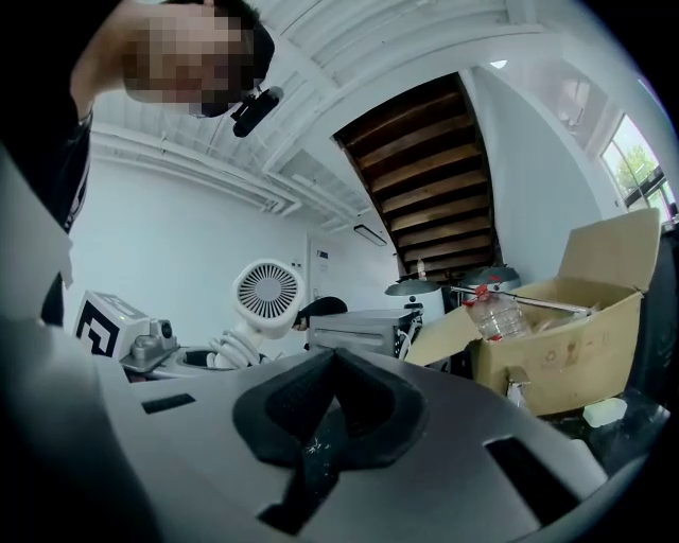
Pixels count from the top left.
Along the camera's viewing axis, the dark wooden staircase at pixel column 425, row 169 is 1.24 meters out.
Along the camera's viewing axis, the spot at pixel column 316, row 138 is 1.19 meters out.
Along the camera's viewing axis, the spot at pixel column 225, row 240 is 1.67 meters out.
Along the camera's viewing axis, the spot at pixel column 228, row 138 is 1.20 meters out.
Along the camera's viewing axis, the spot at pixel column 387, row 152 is 1.27 meters out.
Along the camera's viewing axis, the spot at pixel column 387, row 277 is 4.18 meters out.
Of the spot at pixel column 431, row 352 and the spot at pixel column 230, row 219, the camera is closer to the spot at pixel column 431, row 352.
